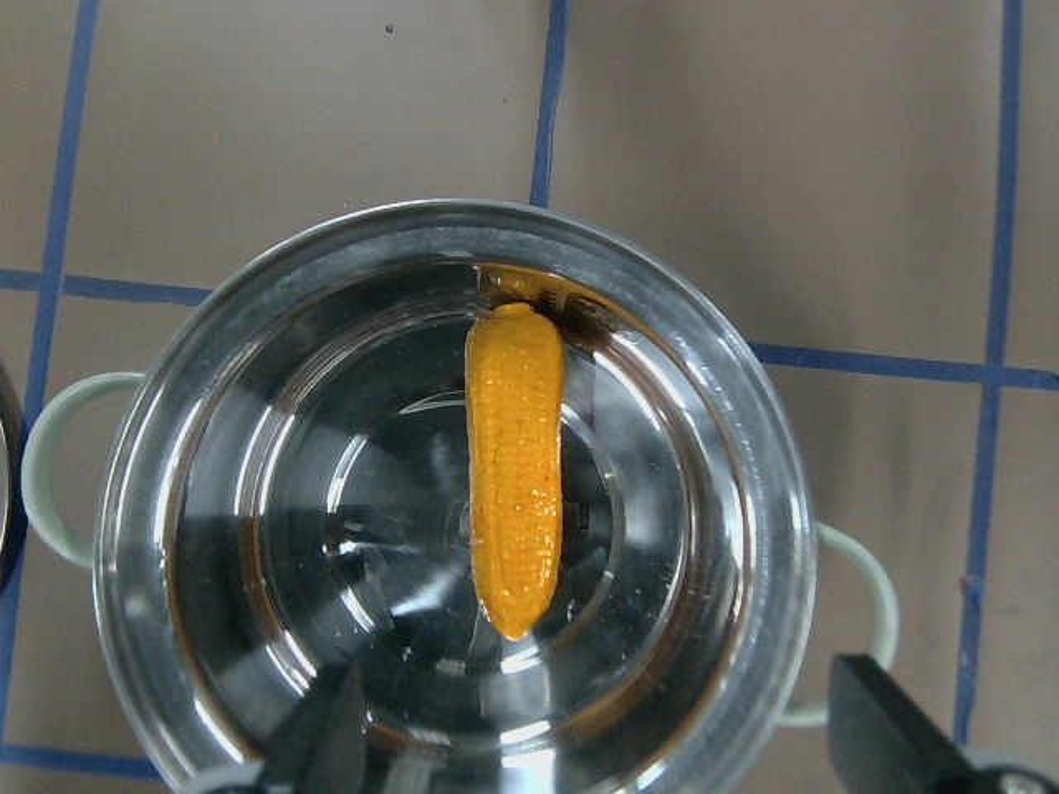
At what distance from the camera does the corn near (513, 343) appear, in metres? The depth is 0.294 metres.
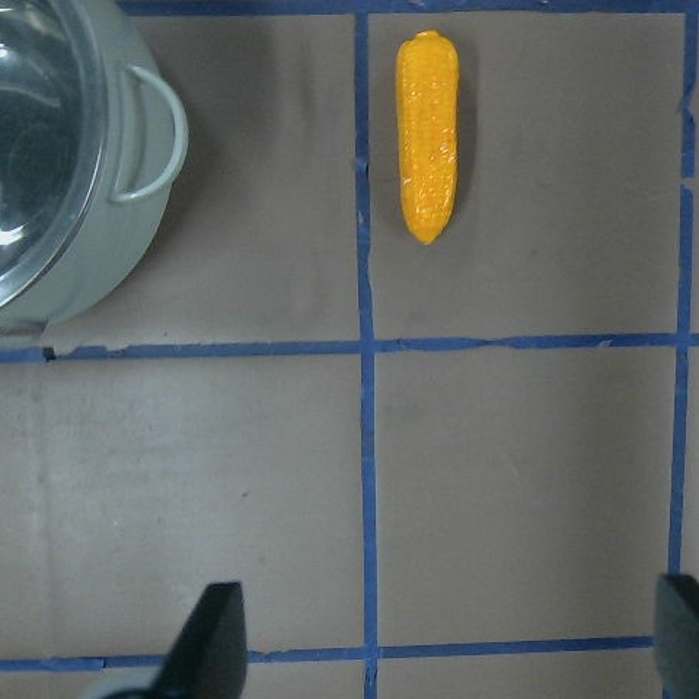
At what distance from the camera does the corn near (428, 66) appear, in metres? The depth is 0.439 metres.
